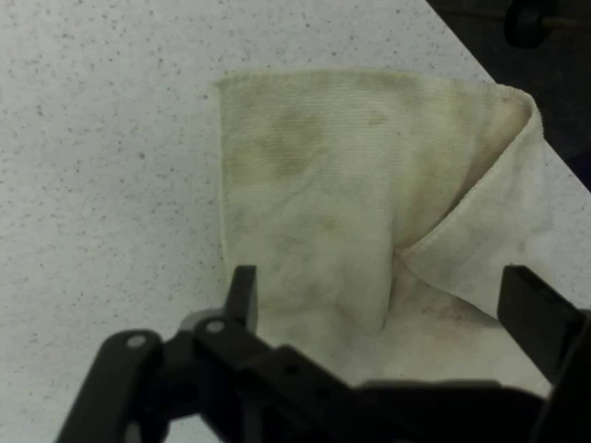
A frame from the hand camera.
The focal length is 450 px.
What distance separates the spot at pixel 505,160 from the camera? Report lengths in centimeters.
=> 23.9
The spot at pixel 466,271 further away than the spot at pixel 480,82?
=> Yes
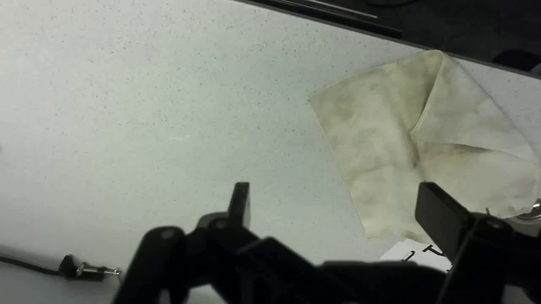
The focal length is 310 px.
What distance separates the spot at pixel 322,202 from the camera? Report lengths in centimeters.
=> 51.0
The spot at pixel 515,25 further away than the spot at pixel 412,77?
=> Yes
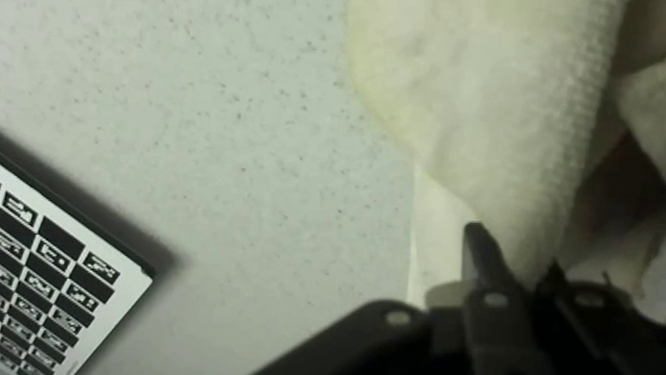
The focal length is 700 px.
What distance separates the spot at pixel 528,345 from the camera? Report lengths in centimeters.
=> 10.7
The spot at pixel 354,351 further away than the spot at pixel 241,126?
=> No
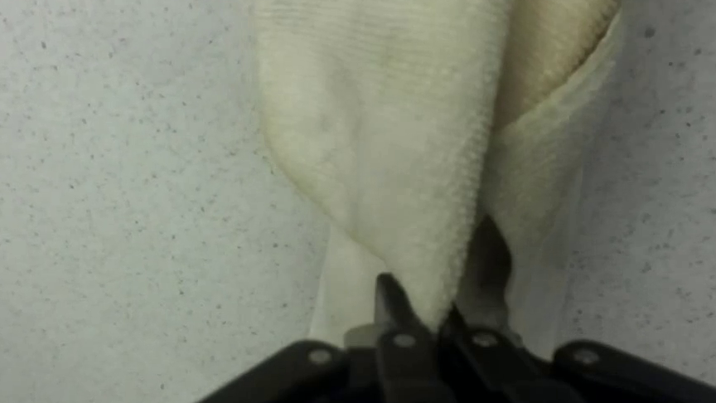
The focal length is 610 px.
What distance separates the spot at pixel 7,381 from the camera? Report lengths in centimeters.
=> 37.8
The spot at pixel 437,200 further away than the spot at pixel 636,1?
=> No
